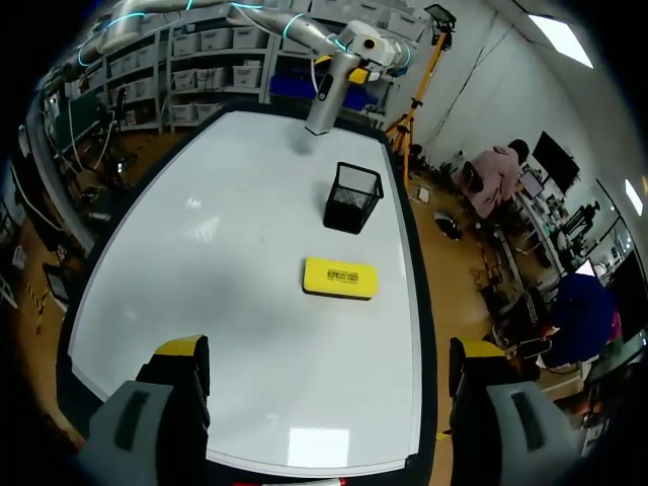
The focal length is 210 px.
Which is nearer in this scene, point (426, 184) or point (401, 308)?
point (401, 308)

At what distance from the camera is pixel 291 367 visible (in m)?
0.24

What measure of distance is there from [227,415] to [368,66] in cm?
60.8

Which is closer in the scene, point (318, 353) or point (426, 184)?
point (318, 353)

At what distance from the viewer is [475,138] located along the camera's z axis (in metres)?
2.07

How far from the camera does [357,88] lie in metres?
1.63

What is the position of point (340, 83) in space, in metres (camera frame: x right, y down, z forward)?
(0.020, -0.295, 0.300)

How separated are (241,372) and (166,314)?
0.13 metres

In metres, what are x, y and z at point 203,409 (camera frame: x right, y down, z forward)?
(-0.046, 0.059, 0.051)

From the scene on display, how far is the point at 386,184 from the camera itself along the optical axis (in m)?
0.53

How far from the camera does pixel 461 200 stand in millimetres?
2326

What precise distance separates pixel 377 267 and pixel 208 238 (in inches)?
11.47

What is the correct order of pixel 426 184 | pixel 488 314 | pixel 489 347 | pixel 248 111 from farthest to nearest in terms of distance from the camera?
pixel 426 184 > pixel 488 314 > pixel 248 111 > pixel 489 347

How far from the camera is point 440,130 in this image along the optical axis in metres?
2.11

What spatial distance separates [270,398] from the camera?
0.21 metres

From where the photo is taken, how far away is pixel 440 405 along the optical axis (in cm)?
89.2

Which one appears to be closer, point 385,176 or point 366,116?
point 385,176

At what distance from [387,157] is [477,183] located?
1194 mm

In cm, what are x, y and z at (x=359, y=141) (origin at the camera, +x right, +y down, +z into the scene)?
(10.3, -36.1, 65.4)

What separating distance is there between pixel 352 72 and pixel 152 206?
0.45 m

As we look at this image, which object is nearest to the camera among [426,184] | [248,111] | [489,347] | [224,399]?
[489,347]

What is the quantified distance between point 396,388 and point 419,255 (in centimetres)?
26.0

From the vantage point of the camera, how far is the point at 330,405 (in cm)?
21.8
